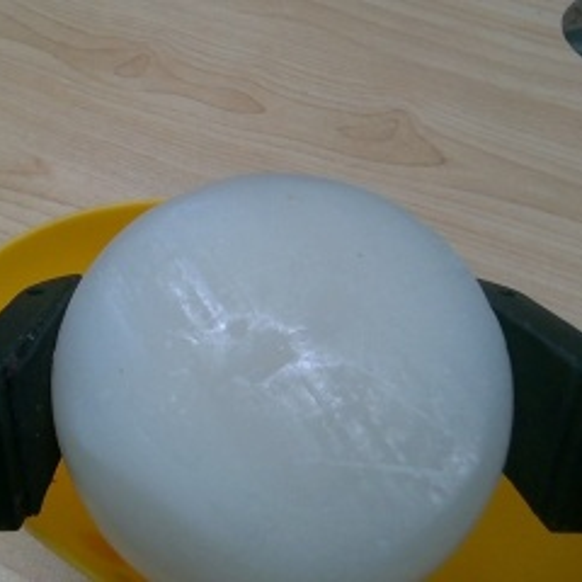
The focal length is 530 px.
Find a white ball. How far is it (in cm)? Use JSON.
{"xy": [282, 398], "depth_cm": 6.7}
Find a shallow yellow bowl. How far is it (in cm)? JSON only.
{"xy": [30, 258], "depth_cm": 11.5}
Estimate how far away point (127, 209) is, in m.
0.115
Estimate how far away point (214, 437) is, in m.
0.066
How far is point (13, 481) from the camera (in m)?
0.070
